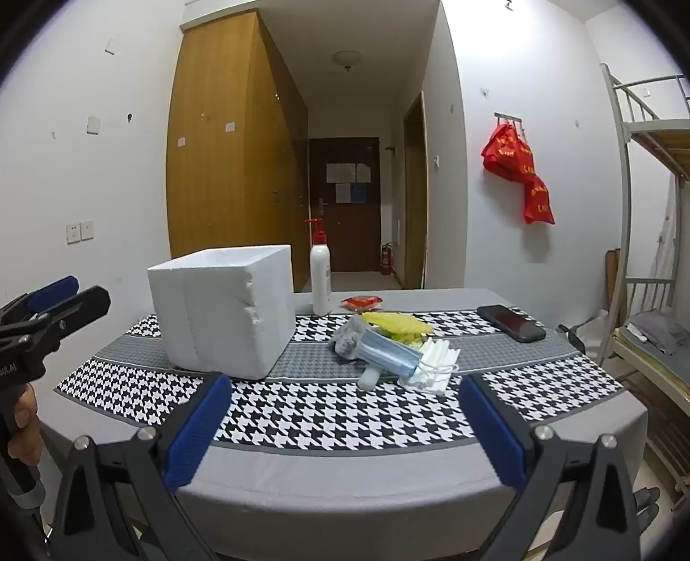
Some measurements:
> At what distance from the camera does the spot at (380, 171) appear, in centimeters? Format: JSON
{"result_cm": 380}
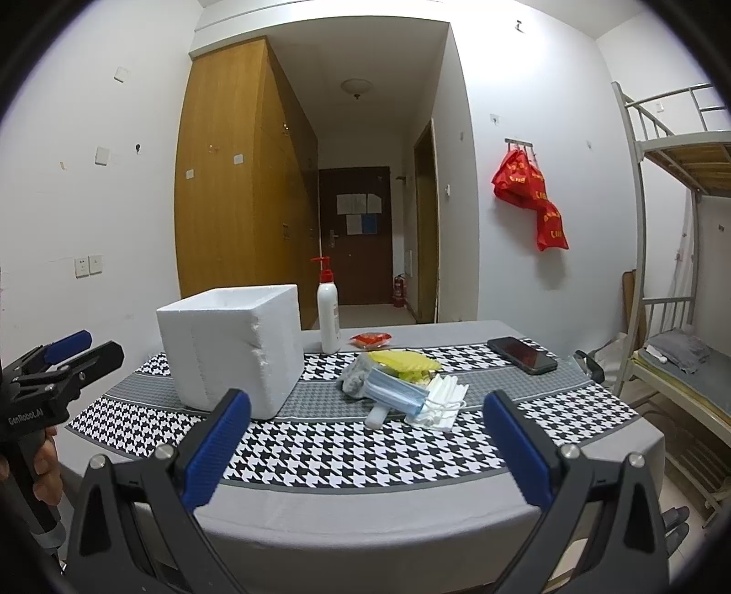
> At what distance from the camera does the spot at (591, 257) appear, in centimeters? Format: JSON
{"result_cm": 142}
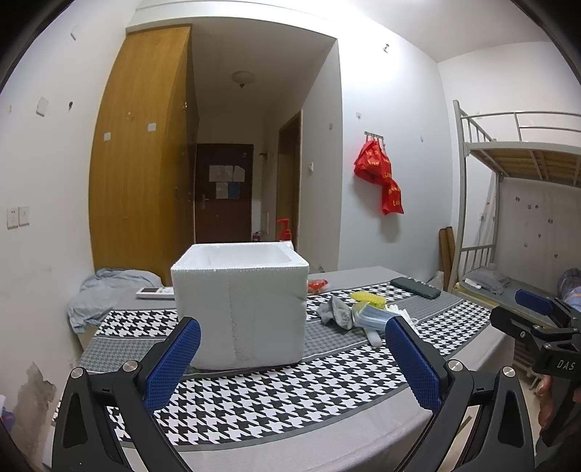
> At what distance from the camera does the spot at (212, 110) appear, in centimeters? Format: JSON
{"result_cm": 303}
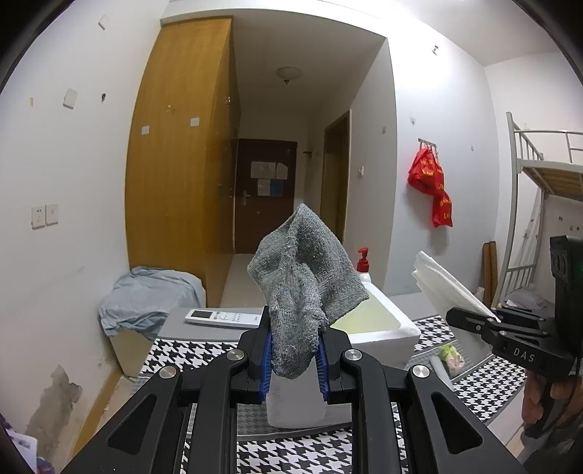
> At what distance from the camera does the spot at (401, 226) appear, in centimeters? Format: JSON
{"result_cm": 147}
